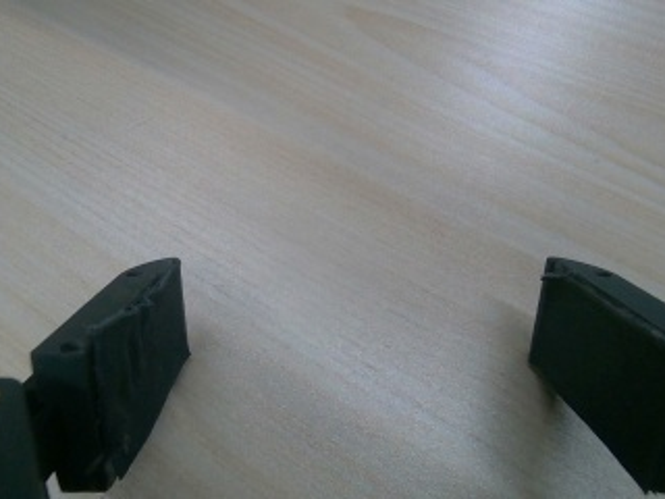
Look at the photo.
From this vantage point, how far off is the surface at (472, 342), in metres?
Somewhere near 0.11 m.

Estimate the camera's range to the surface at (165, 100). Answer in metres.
Looks like 0.14 m.

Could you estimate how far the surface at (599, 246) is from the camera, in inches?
The surface at (599, 246) sits about 5 in away.

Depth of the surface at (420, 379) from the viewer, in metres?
The camera is 0.10 m from the surface at (420, 379).

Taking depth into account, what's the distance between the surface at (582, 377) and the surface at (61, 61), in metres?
Roughly 0.17 m.

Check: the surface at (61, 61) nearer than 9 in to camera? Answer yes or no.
Yes

